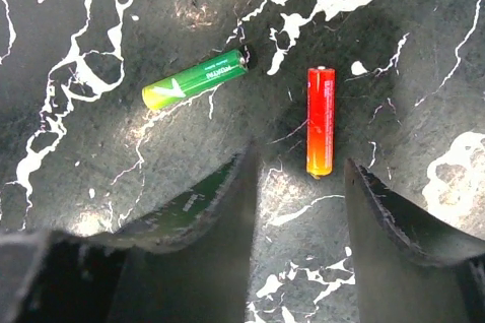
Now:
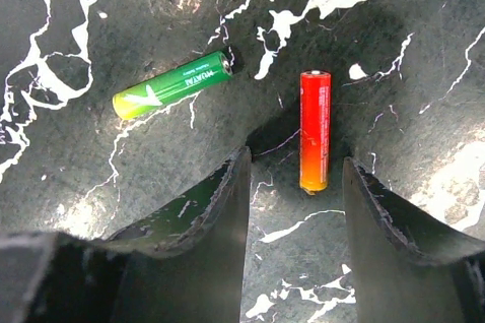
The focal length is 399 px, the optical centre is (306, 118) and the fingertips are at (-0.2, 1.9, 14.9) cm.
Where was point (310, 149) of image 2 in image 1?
[316, 137]
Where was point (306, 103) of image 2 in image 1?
[313, 95]
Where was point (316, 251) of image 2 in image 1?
[321, 234]
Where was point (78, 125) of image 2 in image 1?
[110, 115]
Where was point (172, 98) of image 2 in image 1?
[195, 90]
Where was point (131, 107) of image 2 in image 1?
[159, 98]
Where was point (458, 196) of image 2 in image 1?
[451, 183]
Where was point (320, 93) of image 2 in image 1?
[325, 86]
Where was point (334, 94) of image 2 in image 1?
[338, 89]
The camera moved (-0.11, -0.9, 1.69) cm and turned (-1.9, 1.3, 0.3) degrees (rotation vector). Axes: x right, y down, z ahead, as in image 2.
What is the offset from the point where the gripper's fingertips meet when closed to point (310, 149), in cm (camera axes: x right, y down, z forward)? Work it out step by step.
Same point in image 1: (316, 137)
Lens distortion: small
Without the rotation = (316, 137) rotated by (1.9, -1.3, -0.3) degrees = (307, 124)
Disparity in y = 124 - 149 = -25 px
Pixels from centre = 124 - 118 = 6 px
Depth = (focal length * move down - pixels from centre * move ahead) / disparity = (399 * (-0.9) - 6 * 1.69) / (-25) = (-359.1 - 10.14) / (-25) = -369.24 / (-25) = 14.8 cm
Right of the camera = (x - centre x) * depth / focal length = (310 - 306) * 14.8 / 399 = 0.1 cm
Down from the camera = (y - centre y) * depth / focal length = (149 - 118) * 14.8 / 399 = 1.1 cm
From the fingertips = (right, down, depth) - fingertips = (0.1, 1.1, 14.8) - (-0.2, 1.9, 14.9) = (0.3, -0.8, -0.1) cm
Would closing now pinch that exact spot? maybe
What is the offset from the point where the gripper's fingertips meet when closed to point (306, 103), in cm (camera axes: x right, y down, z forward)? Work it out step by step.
Same point in image 1: (313, 95)
Lens distortion: small
Without the rotation = (313, 95) rotated by (1.9, -1.3, -0.3) degrees = (304, 82)
Disparity in y = 82 - 103 = -21 px
Pixels from centre = 82 - 118 = -36 px
Depth = (focal length * move down - pixels from centre * move ahead) / disparity = (399 * (-0.9) - (-36) * 1.69) / (-21) = (-359.1 - (-60.84)) / (-21) = -298.26 / (-21) = 14.2 cm
Right of the camera = (x - centre x) * depth / focal length = (306 - 306) * 14.2 / 399 = 0.0 cm
Down from the camera = (y - centre y) * depth / focal length = (103 - 118) * 14.2 / 399 = -0.5 cm
From the fingertips = (right, down, depth) - fingertips = (0.0, -0.5, 14.2) - (-0.2, 1.9, 14.9) = (0.2, -2.4, -0.7) cm
Would closing now pinch that exact spot? no
